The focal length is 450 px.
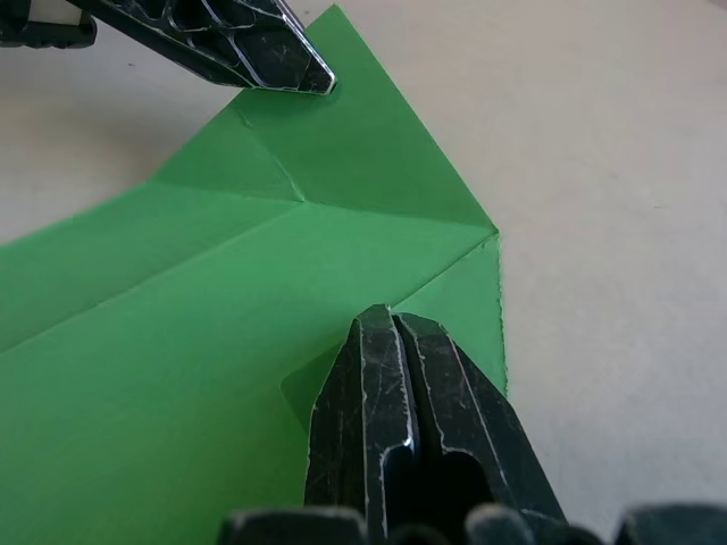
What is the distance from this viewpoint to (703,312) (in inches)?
4.35

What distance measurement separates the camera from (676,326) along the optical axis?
10.9 cm

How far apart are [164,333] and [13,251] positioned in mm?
53

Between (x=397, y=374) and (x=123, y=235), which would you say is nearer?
(x=397, y=374)

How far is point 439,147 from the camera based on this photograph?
0.450ft

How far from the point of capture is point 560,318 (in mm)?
110

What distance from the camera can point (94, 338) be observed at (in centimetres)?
10.8

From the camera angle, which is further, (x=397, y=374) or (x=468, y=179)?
(x=468, y=179)

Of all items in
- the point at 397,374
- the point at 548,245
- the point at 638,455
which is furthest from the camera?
the point at 548,245

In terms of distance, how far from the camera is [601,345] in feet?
0.347

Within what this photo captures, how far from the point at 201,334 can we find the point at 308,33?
86mm

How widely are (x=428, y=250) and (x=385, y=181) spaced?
24mm

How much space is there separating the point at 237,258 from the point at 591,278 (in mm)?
95

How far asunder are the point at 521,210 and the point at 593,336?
0.040 metres

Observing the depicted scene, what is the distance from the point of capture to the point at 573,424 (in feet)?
0.314

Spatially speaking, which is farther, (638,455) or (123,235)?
(123,235)

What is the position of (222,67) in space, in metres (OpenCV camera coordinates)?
(-0.034, -0.049, 0.107)

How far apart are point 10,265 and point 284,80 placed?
0.089 metres

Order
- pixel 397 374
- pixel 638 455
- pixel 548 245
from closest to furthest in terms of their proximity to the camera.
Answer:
1. pixel 397 374
2. pixel 638 455
3. pixel 548 245

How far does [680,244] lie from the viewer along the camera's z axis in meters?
0.122

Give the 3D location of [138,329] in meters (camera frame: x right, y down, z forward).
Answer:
(-0.056, 0.015, 0.109)

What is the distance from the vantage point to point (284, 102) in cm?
13.0

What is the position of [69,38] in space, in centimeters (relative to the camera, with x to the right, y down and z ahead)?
(-8.2, -6.5, 12.3)
